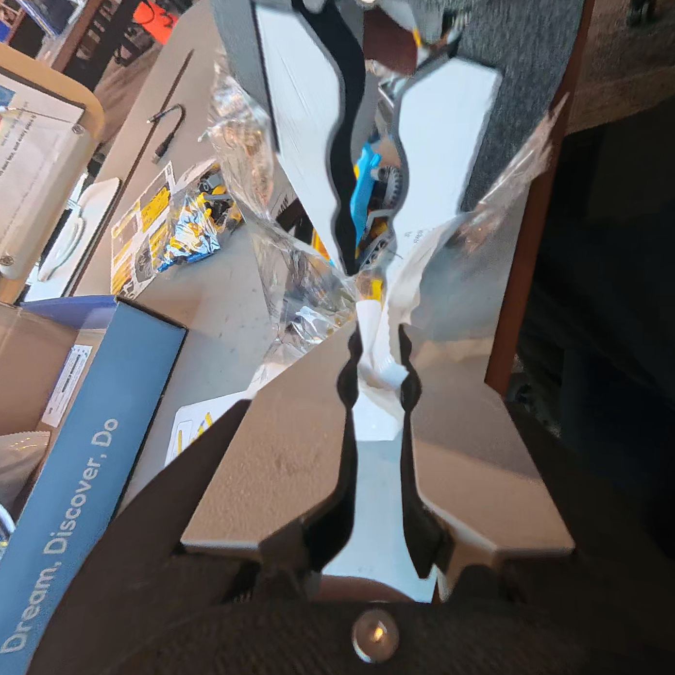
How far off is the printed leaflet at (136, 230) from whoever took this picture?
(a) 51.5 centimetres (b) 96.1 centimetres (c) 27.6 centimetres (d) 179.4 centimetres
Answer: a
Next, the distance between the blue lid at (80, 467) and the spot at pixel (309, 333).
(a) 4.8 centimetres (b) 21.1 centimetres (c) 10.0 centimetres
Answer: b
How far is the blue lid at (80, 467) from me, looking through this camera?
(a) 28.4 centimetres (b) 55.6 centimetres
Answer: a
